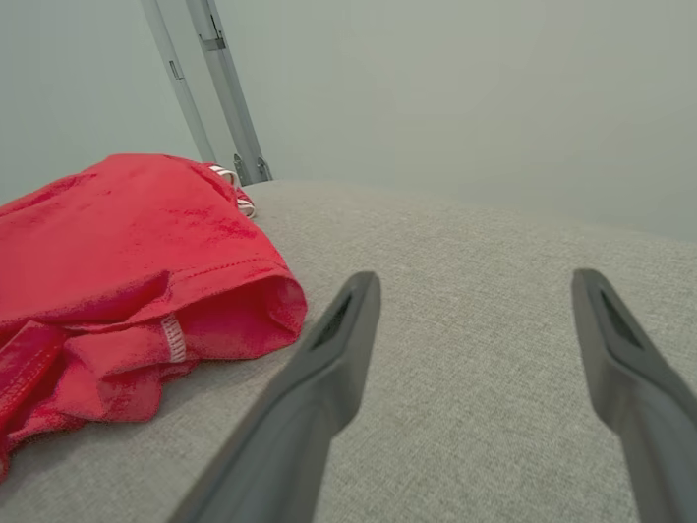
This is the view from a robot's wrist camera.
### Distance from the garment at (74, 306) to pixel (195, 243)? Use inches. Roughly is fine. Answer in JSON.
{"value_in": 3}

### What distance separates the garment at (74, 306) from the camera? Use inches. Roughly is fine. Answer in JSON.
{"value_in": 10}

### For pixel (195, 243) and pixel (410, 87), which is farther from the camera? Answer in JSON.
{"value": "pixel (410, 87)"}

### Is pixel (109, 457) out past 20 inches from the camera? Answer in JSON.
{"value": false}

